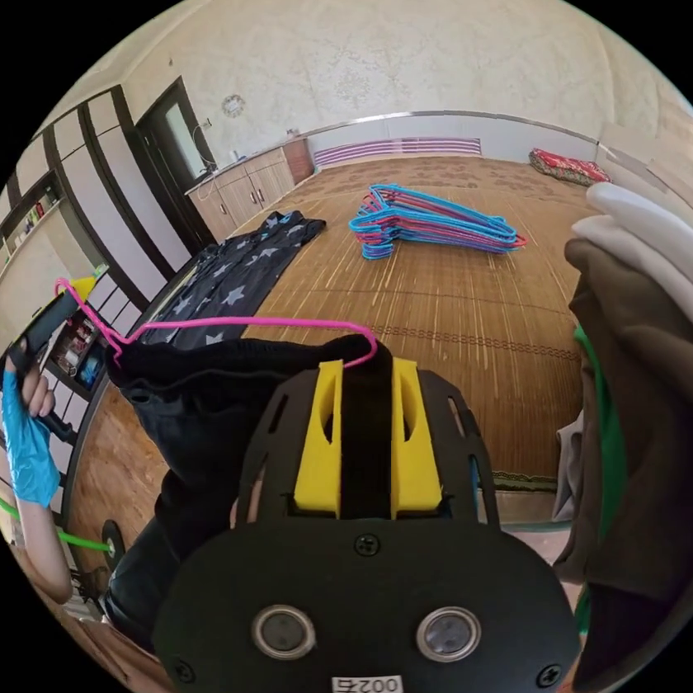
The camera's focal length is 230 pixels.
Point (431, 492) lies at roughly 2.2 in from the camera.
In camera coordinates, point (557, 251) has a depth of 14.6 in.
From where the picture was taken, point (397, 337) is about 12.5 in away.
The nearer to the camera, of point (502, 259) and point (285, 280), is point (502, 259).
